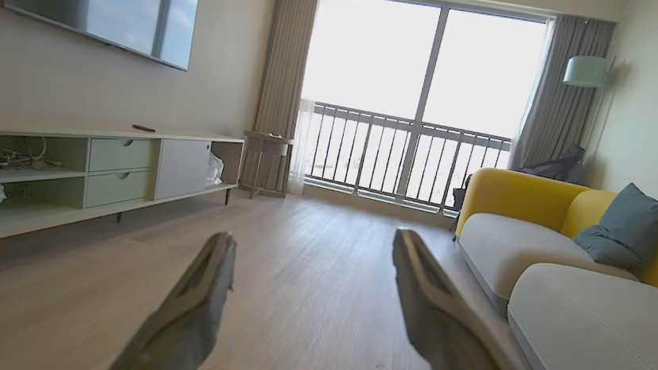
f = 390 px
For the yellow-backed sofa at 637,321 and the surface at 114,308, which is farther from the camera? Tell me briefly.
The surface at 114,308 is the more distant one.
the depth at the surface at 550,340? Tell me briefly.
About 1.20 metres.
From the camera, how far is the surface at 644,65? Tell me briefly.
That's 2.45 metres.
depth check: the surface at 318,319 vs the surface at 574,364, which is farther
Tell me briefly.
The surface at 318,319 is the more distant one.
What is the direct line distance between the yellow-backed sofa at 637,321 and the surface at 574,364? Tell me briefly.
Looks like 0.19 metres.
